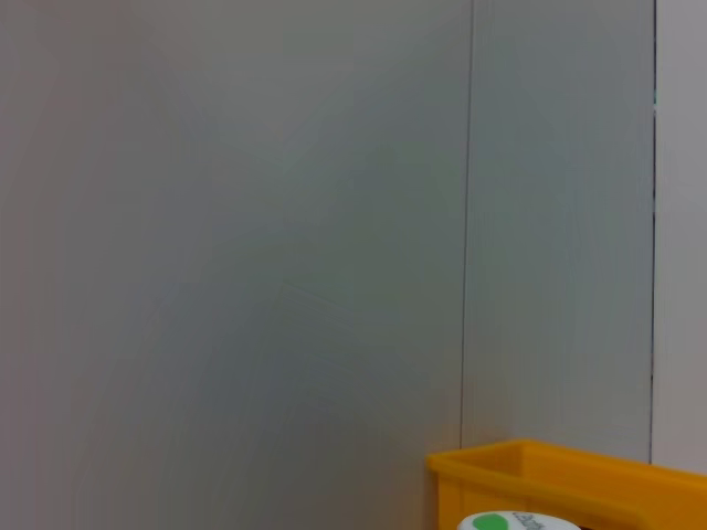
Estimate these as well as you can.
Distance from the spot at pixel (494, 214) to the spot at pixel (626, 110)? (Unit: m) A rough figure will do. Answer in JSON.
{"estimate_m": 0.31}

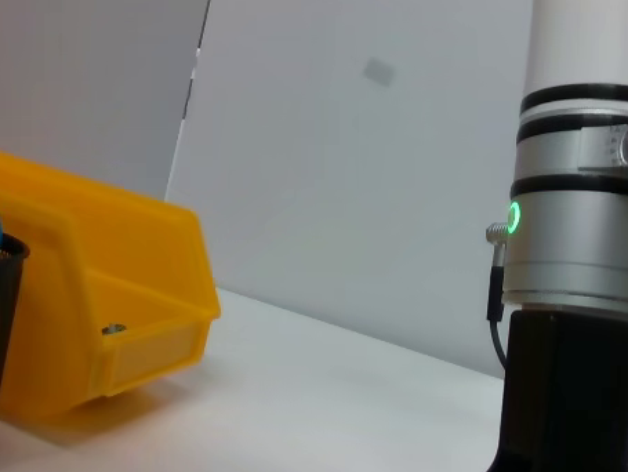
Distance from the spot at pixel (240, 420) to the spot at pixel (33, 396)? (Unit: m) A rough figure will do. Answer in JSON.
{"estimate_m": 0.14}

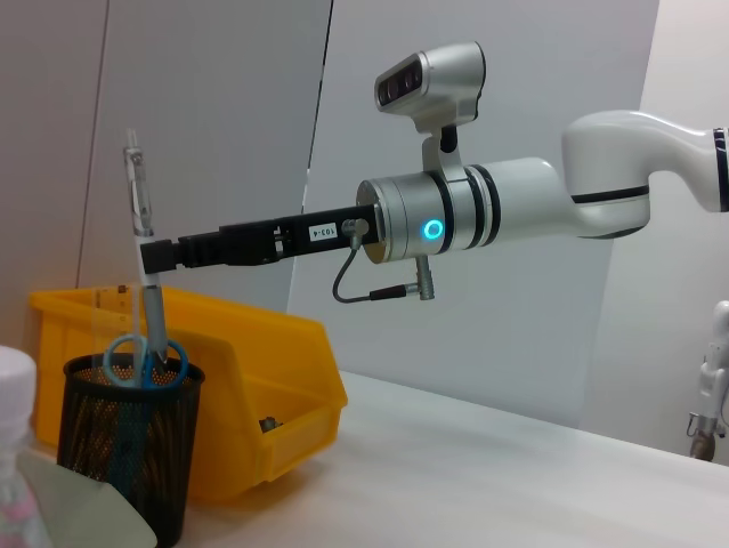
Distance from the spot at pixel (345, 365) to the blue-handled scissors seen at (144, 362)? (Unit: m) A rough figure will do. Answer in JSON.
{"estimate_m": 0.52}

